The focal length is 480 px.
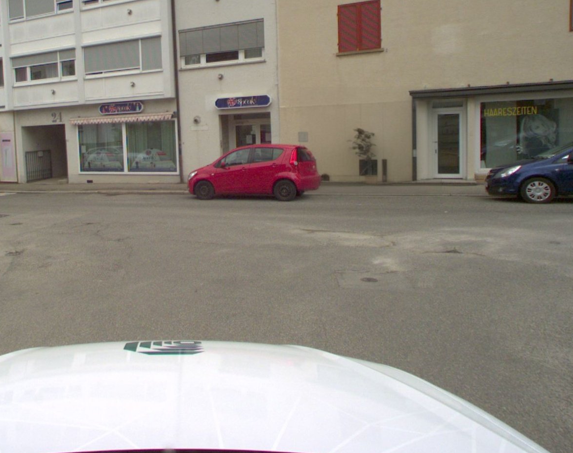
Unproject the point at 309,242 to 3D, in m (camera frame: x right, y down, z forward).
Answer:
(0.29, 0.25, 8.37)

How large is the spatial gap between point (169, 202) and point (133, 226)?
3.55 metres

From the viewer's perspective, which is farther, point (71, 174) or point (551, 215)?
point (71, 174)

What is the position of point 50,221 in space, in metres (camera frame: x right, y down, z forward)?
(-5.71, -0.02, 10.68)

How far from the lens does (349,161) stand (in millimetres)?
16929

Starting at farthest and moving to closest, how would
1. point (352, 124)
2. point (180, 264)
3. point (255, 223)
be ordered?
point (352, 124)
point (255, 223)
point (180, 264)

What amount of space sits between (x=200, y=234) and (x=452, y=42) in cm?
1052

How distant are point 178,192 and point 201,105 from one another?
3.56 m

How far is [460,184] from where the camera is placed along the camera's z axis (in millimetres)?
15800

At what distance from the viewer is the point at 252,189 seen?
13607mm

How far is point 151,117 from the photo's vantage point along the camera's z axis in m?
17.4

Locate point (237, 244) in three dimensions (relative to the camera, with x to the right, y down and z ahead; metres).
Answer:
(-0.87, 0.31, 8.17)

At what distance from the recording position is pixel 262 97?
16439mm

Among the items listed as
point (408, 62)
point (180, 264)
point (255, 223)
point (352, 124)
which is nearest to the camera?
point (180, 264)

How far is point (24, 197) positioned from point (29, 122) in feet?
17.4

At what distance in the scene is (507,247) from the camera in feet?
27.0

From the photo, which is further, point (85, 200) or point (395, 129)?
point (395, 129)

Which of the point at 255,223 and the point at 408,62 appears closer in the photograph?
the point at 255,223

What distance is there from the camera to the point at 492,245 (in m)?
8.31

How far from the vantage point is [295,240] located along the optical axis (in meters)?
8.48

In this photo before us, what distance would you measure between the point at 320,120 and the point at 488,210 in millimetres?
6641

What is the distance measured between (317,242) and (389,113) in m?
9.06

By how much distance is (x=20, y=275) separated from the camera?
6247 mm
